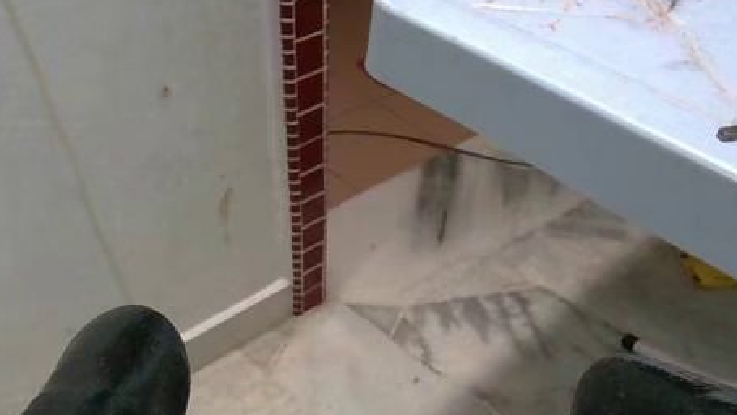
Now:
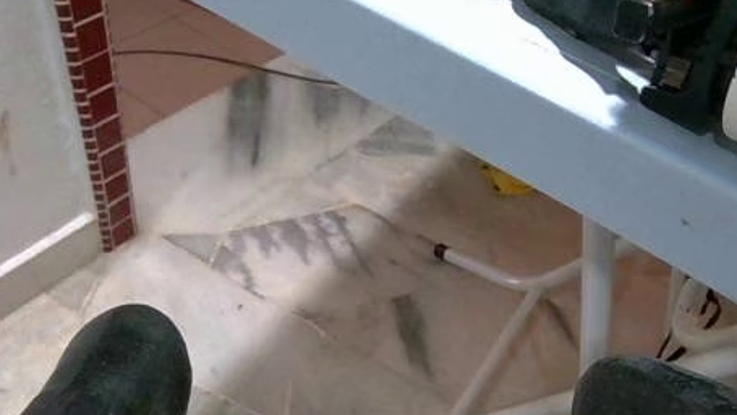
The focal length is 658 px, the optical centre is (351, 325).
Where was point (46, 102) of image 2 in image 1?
[263, 180]
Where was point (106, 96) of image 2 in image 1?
[315, 176]
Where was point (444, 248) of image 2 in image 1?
[634, 339]
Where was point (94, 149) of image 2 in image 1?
[299, 223]
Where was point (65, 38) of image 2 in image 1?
[288, 125]
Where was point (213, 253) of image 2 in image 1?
[394, 325]
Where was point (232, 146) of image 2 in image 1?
[420, 222]
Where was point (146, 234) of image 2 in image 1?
[333, 301]
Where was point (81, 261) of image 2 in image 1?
[273, 323]
